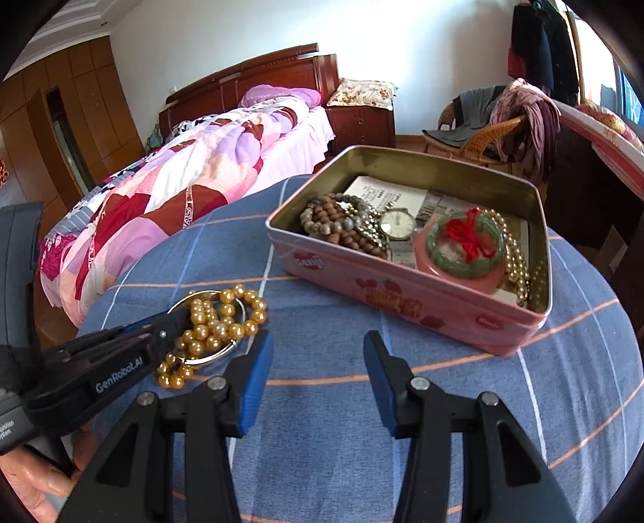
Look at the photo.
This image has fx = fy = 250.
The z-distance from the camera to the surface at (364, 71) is 1581 millimetres.
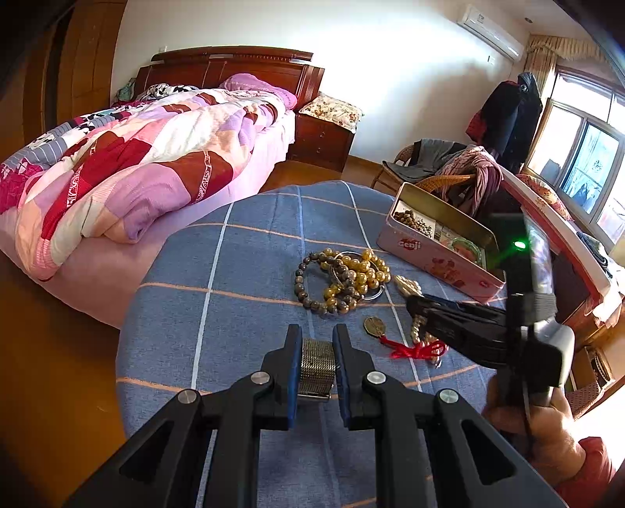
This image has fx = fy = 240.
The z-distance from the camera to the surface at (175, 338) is 155 millimetres.
